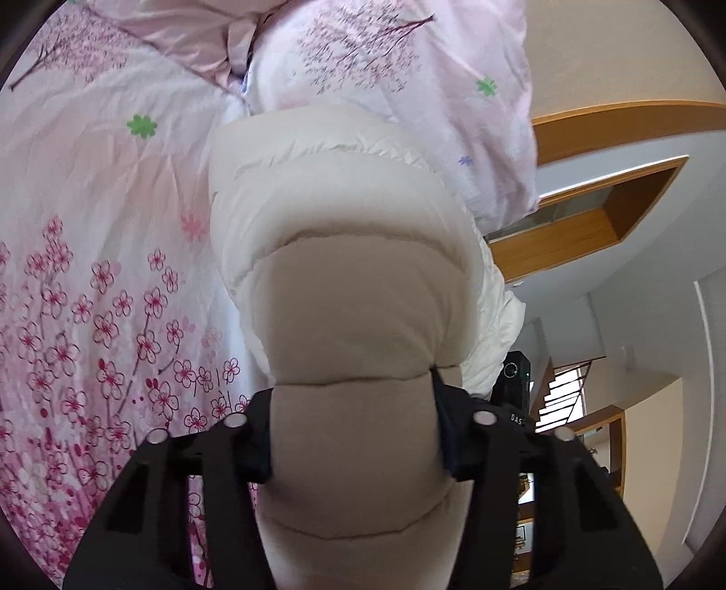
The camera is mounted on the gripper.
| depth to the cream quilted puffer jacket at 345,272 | 4 inches |
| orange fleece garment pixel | orange fleece garment not found |
